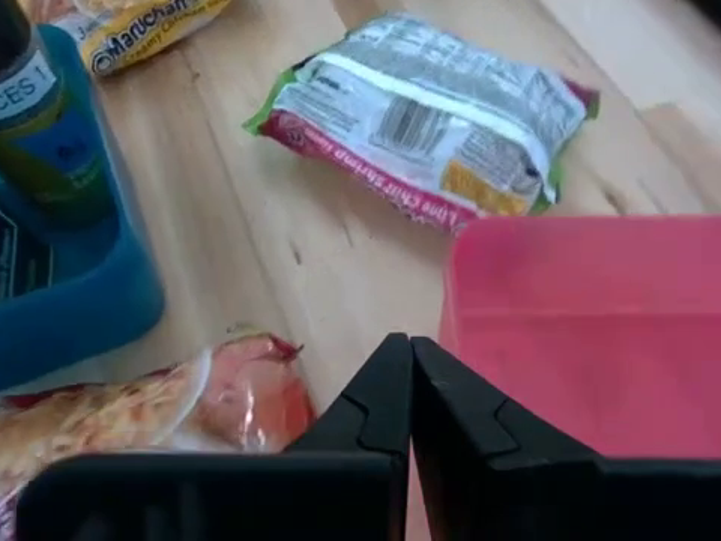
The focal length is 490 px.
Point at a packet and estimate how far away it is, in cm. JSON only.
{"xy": [443, 120], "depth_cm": 21.7}
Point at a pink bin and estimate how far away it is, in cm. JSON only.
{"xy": [651, 325], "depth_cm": 22.1}
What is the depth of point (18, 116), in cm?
17.3
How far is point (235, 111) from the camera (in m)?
0.27
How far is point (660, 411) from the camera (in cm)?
20.3
